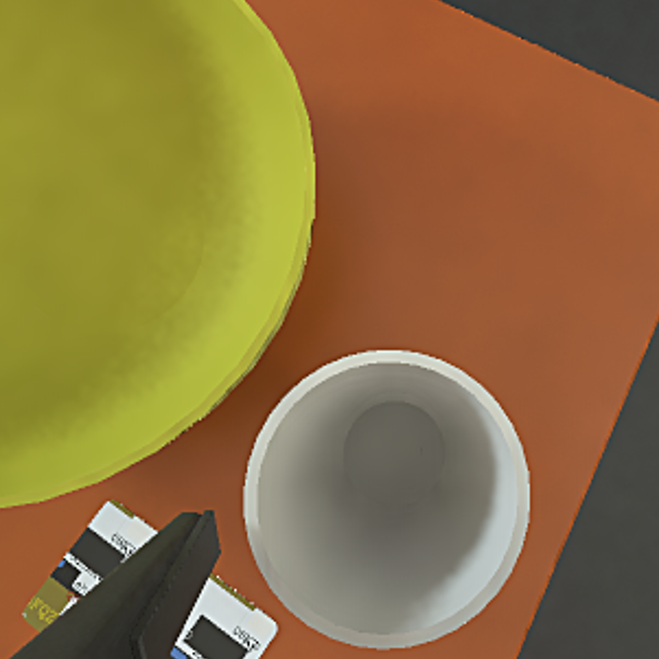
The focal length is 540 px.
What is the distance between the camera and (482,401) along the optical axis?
130 mm

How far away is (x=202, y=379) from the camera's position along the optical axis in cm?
21.5

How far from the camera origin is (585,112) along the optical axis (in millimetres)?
234

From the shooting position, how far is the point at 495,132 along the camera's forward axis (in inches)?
9.41

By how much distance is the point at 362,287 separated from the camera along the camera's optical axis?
239 mm

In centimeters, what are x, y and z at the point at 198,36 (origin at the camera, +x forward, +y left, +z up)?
(22.0, 4.9, 11.6)

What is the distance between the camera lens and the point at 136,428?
20.9 cm

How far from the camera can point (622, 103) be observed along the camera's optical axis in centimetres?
23.2

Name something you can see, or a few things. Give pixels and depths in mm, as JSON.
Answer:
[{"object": "card", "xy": [204, 644], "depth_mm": 230}, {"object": "cup", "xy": [386, 500], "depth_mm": 223}, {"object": "bowl", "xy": [38, 209], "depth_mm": 260}]

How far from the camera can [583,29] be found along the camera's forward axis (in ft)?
2.854
